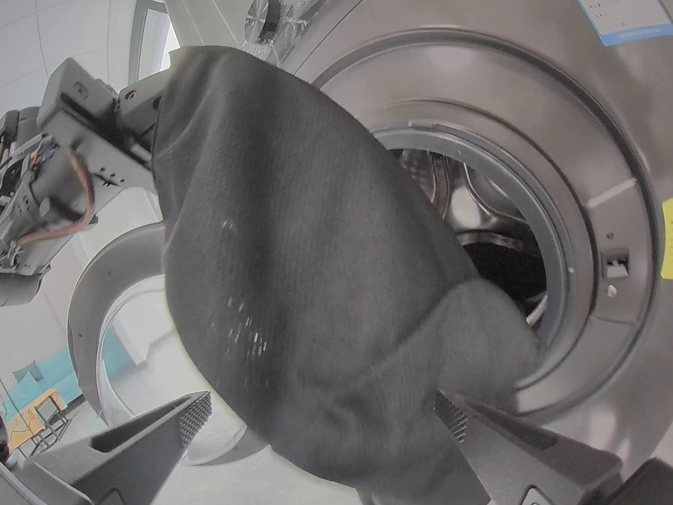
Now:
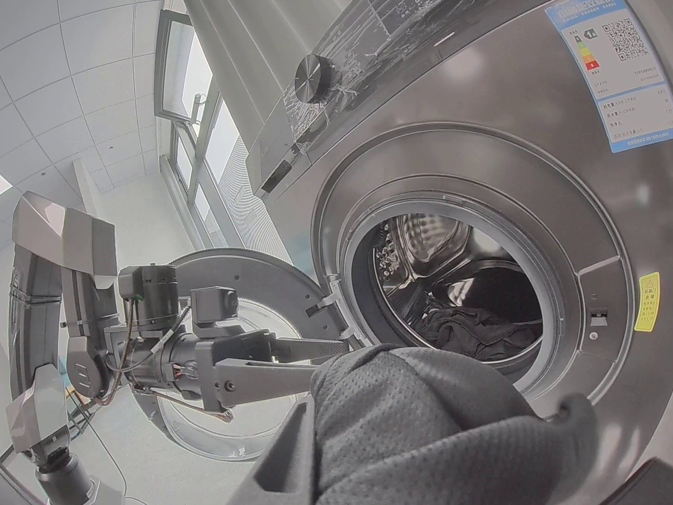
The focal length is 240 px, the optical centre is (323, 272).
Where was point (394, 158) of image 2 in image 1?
[352, 89]
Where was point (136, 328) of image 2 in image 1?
moved
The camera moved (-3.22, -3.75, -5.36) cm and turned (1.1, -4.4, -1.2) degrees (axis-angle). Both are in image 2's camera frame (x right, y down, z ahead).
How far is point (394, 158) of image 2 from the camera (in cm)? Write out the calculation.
In image 1: (352, 89)
Lens distortion: too large to triangulate
Depth ≈ 23.5 cm
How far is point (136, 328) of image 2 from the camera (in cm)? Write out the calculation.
In image 1: it moved, so can't triangulate
Depth ≈ 18.3 cm
